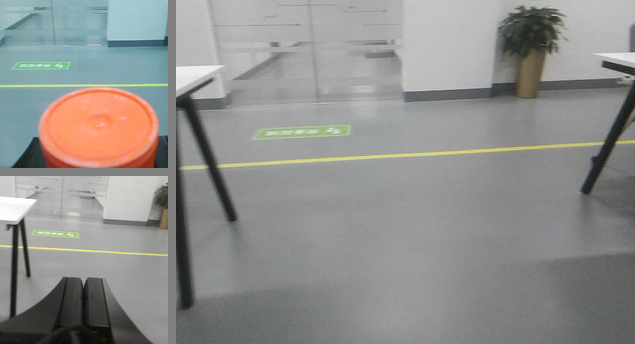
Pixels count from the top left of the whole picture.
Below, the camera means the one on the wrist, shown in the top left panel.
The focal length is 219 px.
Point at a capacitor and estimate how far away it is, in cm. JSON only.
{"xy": [98, 125], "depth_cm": 8.3}
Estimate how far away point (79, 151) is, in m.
0.074
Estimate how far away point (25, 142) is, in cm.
158.4
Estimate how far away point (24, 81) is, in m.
2.513
